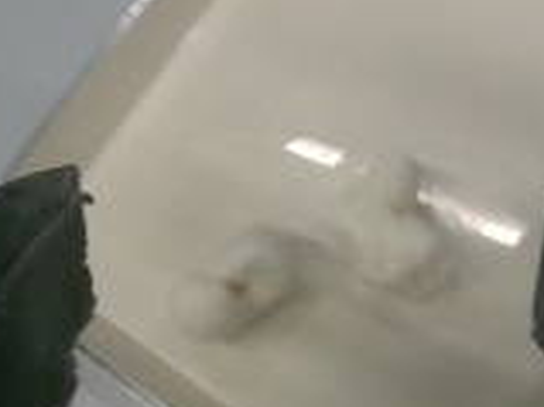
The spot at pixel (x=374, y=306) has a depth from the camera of 16.7 centimeters.
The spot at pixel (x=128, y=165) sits 21.5 centimeters from the camera.
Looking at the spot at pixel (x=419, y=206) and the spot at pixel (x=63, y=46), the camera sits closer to the spot at pixel (x=419, y=206).
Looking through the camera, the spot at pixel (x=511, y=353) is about 15.1 centimeters away.
